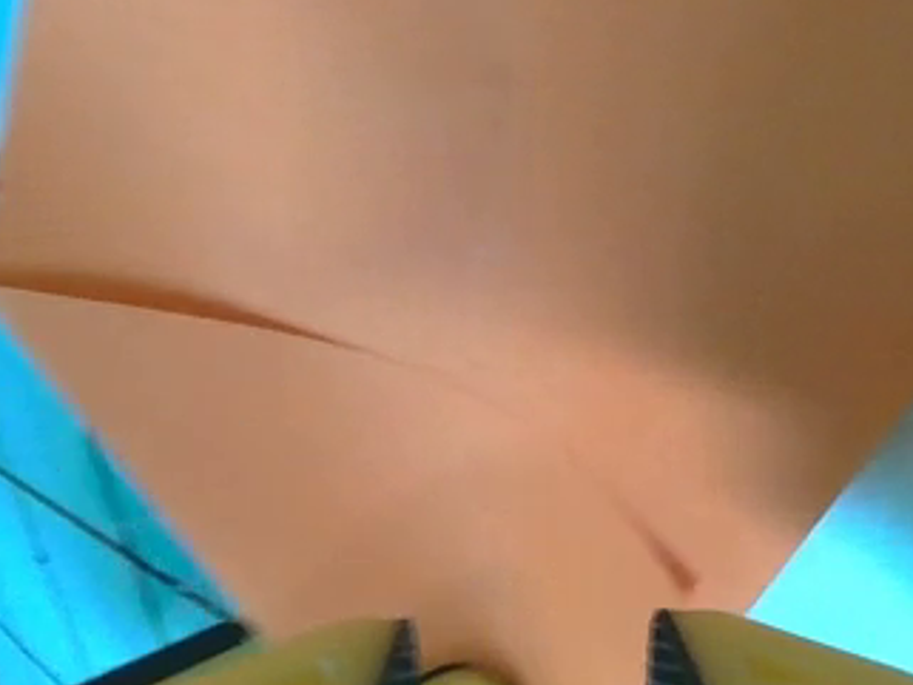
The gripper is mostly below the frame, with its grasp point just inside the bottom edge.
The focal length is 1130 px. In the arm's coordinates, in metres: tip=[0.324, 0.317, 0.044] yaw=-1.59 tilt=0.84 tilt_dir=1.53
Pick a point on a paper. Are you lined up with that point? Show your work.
Paper: pixel (684, 21)
Spot straight below the gripper: (755, 515)
Gap right in the picture ~ -0.010 m
Gap up in the picture ~ 0.047 m
Picture right, in the arm's axes = (cos(yaw), sin(yaw)) = (cos(-1.59), sin(-1.59)) = (-0.019, -1.000)
Picture up, in the arm's axes = (-sin(yaw), cos(yaw)) = (1.000, -0.019)
Move = gap right * picture right + gap up * picture up = -0.010 * (-0.019, -1.000) + 0.047 * (1.000, -0.019) = (0.047, 0.009) m
Target = tip + move = (0.324, 0.317) + (0.047, 0.009) = (0.371, 0.326) m
Length of the move = sqrt(0.047**2 + 0.009**2) = 0.048 m
Lined up (within 0.02 m)? 0.048 >= 0.02, so no
